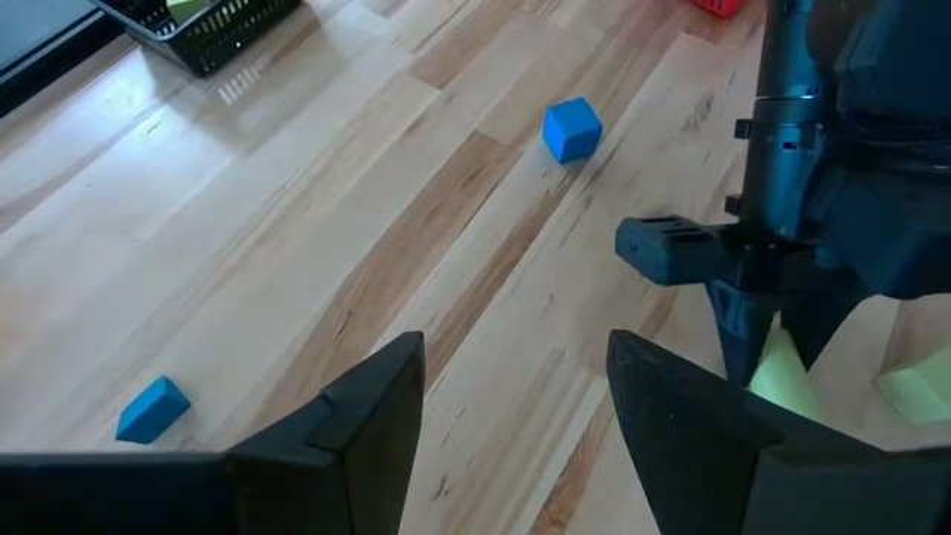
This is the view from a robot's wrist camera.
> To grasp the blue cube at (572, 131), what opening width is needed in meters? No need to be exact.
0.04 metres
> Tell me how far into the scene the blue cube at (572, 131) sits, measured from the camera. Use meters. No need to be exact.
0.33 metres
